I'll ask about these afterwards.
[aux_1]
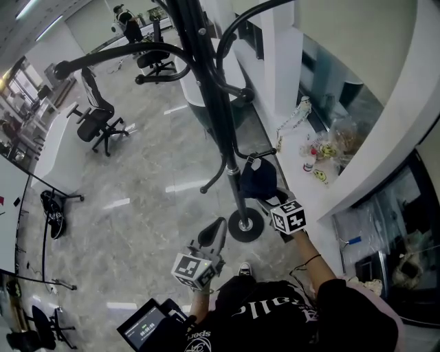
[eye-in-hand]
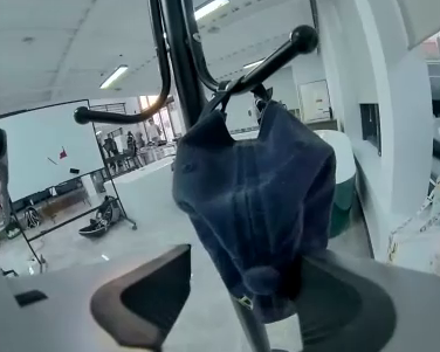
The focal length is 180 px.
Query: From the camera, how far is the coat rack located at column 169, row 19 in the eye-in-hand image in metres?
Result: I'd estimate 0.16m.
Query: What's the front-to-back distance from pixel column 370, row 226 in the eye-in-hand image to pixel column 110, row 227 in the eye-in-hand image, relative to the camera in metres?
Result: Something like 1.31m.
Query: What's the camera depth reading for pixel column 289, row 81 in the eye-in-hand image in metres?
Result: It's about 4.11m away.
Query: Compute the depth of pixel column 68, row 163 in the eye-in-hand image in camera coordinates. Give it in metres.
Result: That's 1.76m.
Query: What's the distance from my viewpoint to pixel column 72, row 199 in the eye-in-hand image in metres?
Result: Approximately 3.97m.
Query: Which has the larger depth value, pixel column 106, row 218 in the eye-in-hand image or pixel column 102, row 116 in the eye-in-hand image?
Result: That would be pixel column 106, row 218 in the eye-in-hand image.
